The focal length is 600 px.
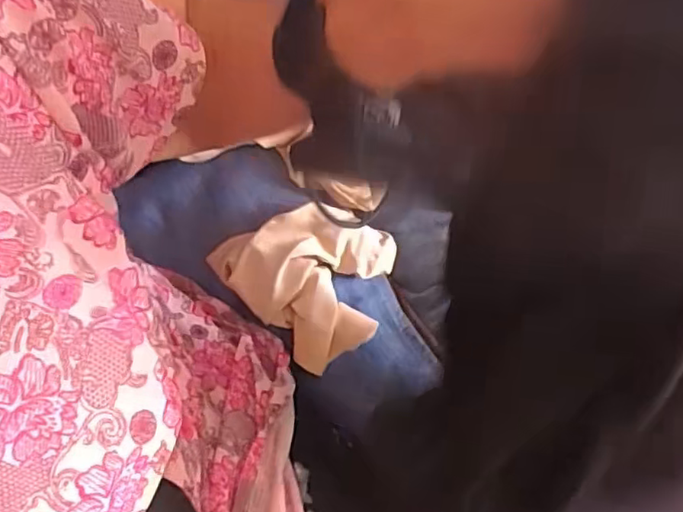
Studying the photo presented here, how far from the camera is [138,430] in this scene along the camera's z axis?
0.817 ft

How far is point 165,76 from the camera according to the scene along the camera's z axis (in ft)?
0.94

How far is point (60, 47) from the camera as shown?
0.22 metres

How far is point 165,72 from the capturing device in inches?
11.28

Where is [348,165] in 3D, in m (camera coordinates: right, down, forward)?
(0.004, -0.045, 0.302)

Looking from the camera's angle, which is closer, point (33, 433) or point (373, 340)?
point (33, 433)

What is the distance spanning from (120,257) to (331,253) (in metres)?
0.20

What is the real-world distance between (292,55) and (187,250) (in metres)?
0.22

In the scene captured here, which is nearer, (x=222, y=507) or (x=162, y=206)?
(x=222, y=507)

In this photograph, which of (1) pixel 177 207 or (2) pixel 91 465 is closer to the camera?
(2) pixel 91 465

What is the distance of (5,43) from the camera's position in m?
0.20

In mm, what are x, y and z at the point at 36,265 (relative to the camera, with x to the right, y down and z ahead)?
(-106, 3, 205)

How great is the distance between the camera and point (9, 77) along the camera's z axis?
0.20m

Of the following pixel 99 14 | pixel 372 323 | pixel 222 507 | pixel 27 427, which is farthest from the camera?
pixel 372 323

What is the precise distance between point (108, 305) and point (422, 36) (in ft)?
0.55

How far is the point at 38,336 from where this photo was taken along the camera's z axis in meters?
0.22

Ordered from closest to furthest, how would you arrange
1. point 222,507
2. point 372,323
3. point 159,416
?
point 159,416, point 222,507, point 372,323

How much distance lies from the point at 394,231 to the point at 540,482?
0.26 metres

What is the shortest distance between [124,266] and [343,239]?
20.5 cm

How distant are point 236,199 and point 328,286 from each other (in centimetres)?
10.1

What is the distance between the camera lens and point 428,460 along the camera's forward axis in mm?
278

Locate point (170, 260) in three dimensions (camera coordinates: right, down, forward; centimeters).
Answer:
(-13.2, 0.3, 46.1)

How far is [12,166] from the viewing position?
0.20 meters
